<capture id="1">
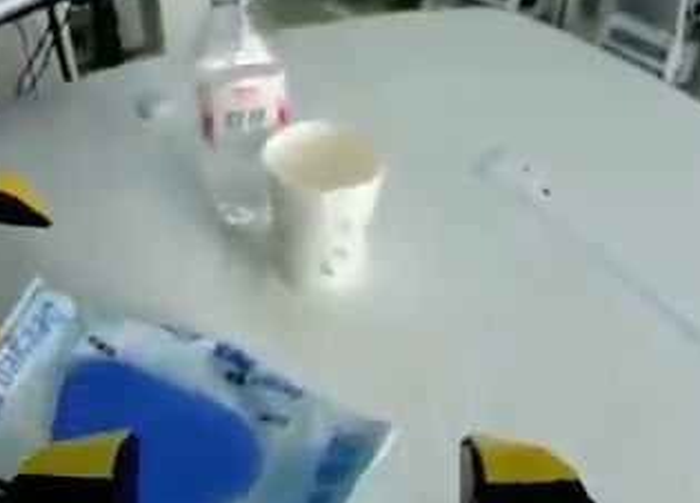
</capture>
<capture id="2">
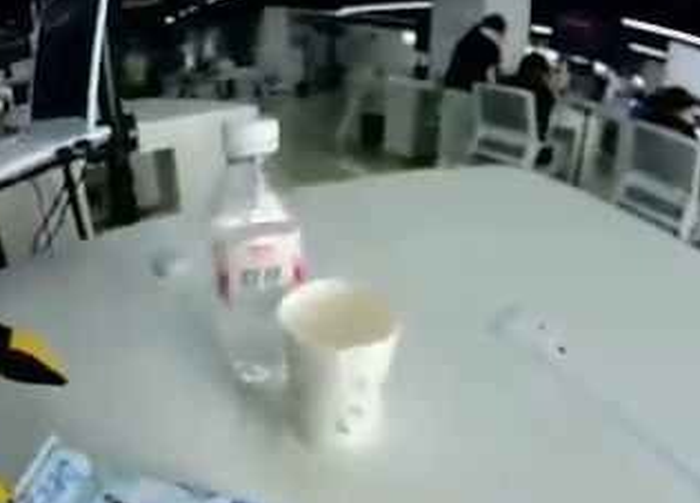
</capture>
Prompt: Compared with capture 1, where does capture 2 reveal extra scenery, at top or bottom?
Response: top

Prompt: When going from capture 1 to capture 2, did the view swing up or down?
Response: up

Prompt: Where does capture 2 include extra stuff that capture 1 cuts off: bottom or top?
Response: top

